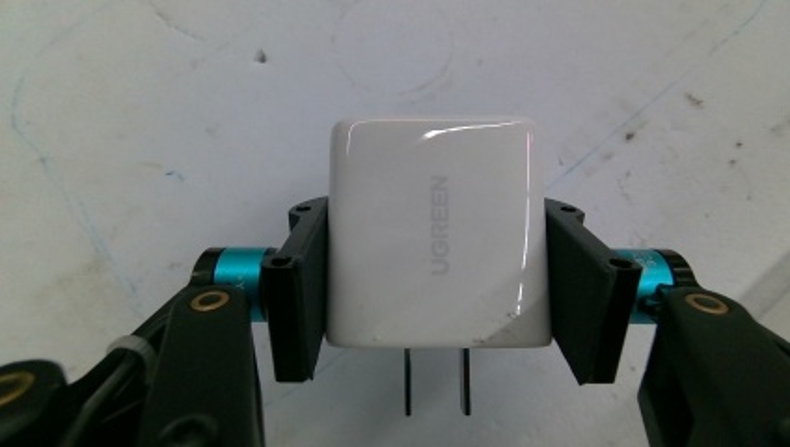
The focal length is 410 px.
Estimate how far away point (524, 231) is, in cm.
9.1
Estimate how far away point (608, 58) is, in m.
0.165
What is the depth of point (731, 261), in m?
0.144
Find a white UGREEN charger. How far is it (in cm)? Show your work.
Location: (440, 274)
Edge pixels: (435, 121), (439, 348)
Size in the image = sqrt((439 - 435)^2 + (348 - 121)^2) = 227 px
True size ≈ 5.1 cm
Depth = focal length * true size / size in the image = 410 * 5.1 / 227 = 9.2 cm
